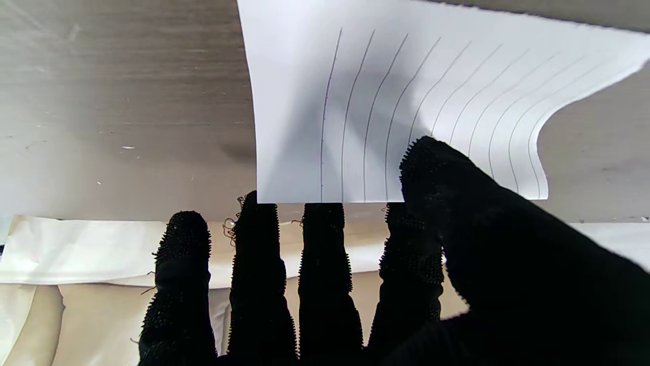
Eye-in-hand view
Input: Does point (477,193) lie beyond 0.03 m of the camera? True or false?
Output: True.
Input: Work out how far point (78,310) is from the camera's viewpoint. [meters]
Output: 0.561 m.
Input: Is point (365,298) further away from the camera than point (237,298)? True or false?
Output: True.
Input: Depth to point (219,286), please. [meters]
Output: 0.560 m.
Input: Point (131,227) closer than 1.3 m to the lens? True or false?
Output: True.
